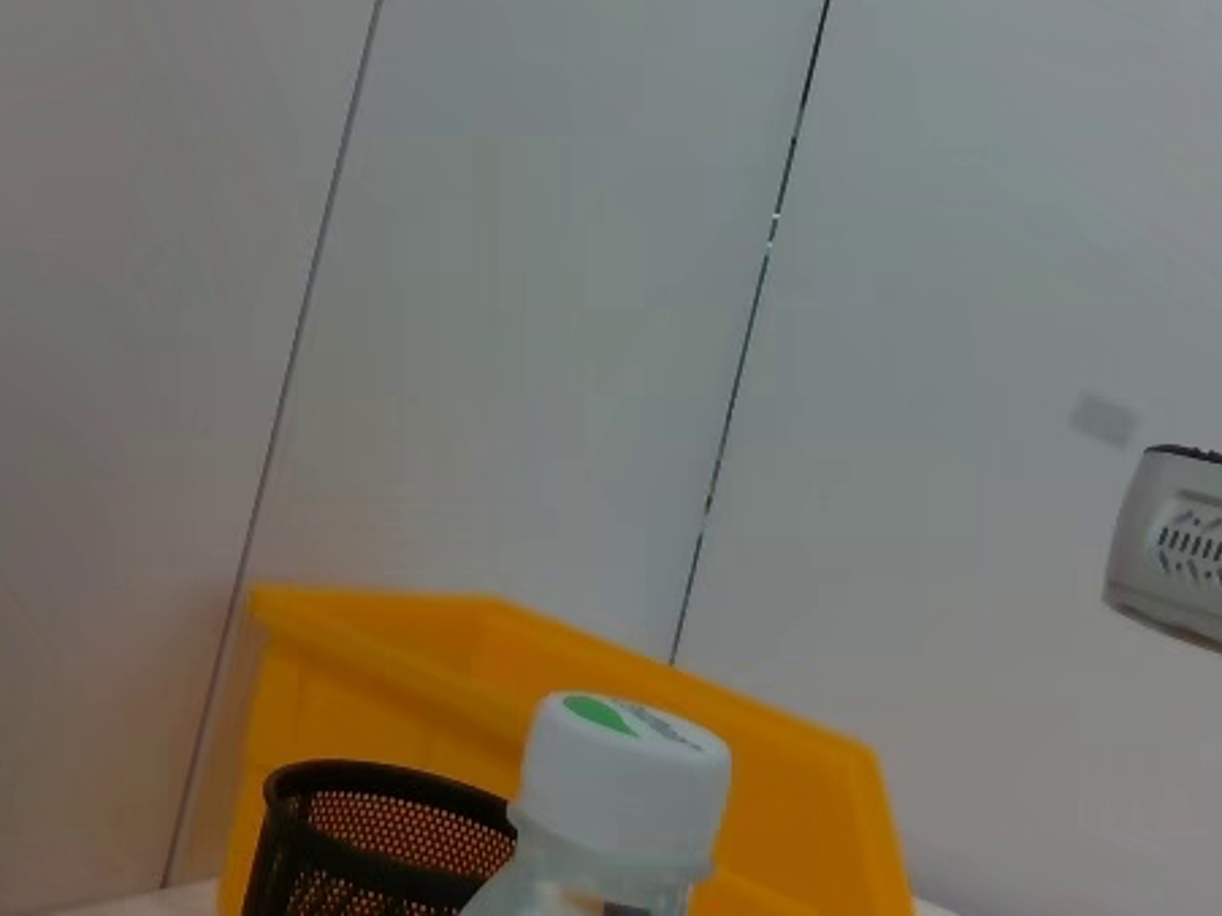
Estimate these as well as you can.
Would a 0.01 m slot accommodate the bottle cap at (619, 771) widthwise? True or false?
False.
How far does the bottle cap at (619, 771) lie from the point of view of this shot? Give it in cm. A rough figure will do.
25 cm or so.
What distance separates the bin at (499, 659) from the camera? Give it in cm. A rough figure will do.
The bin at (499, 659) sits about 69 cm away.
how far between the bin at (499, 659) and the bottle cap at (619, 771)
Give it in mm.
Roughly 450 mm.
